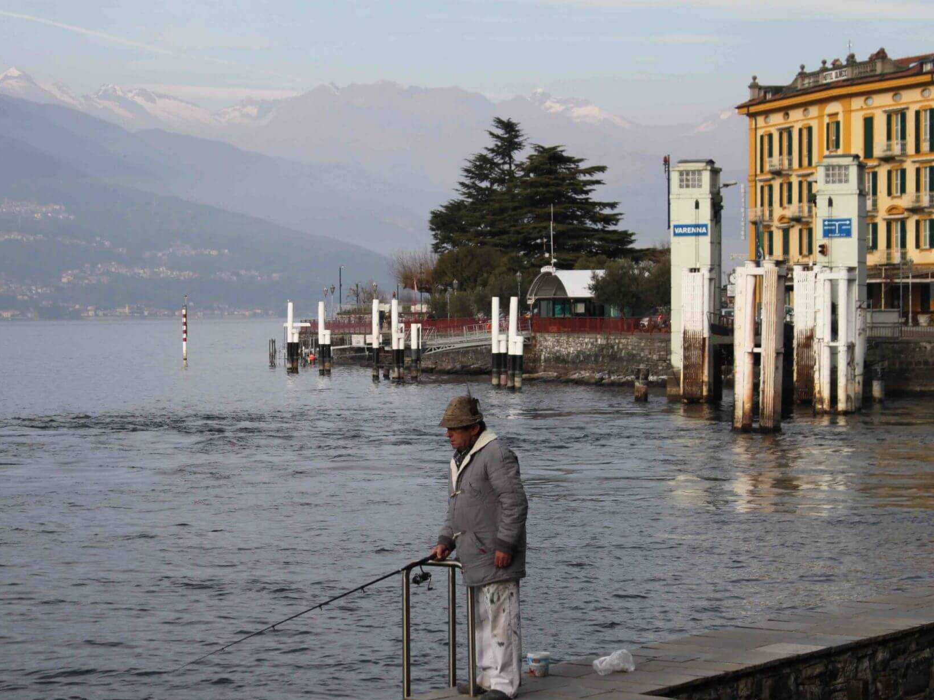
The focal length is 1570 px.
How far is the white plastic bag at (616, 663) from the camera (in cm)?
1071.1
